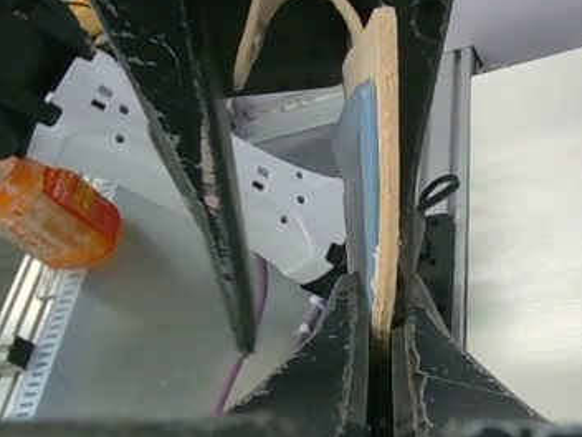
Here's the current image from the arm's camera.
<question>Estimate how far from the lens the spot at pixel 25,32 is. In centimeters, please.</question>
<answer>approx. 41.4 cm</answer>
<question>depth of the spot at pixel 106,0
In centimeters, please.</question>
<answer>approx. 14.7 cm</answer>
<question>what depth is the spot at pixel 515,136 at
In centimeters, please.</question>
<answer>approx. 64.0 cm</answer>
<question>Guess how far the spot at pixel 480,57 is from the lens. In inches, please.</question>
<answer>approx. 29.6 in</answer>
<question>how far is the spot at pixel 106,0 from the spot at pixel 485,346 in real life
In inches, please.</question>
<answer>approx. 18.2 in</answer>
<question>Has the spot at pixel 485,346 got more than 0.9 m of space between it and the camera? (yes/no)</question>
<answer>no</answer>
